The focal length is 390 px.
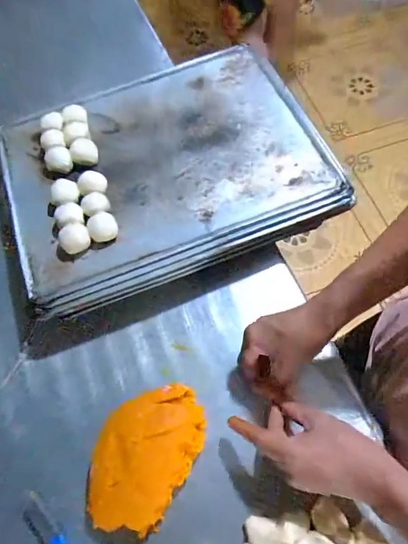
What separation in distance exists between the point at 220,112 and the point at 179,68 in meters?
0.117

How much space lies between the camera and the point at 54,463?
0.491m

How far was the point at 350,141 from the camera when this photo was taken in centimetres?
161.9

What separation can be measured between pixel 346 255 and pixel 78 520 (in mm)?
1238

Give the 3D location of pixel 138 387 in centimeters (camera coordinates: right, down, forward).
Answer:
(-8.8, 15.5, 52.1)

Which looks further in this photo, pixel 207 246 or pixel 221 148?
pixel 221 148

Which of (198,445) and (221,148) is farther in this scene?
(221,148)

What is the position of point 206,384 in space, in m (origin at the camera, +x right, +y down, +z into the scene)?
(0.003, 0.150, 0.514)

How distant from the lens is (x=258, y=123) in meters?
0.593

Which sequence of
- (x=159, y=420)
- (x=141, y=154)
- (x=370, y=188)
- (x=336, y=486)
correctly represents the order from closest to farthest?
(x=336, y=486)
(x=159, y=420)
(x=141, y=154)
(x=370, y=188)

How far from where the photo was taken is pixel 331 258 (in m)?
1.434

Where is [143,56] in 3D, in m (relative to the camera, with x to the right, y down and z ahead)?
(-0.165, -0.589, 1.055)

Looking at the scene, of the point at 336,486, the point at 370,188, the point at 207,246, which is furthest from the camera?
the point at 370,188

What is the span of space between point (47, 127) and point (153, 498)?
53.0 centimetres

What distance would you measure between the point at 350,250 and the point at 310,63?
2.911 ft

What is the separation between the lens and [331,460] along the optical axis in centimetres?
39.1

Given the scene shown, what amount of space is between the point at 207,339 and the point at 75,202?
0.264 m

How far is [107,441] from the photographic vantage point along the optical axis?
46.0cm

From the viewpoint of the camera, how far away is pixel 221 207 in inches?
21.33

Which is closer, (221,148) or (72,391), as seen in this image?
(72,391)

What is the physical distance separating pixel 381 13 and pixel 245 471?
2.260 m

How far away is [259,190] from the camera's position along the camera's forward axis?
21.64 inches

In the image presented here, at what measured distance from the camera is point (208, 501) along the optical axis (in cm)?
46.6
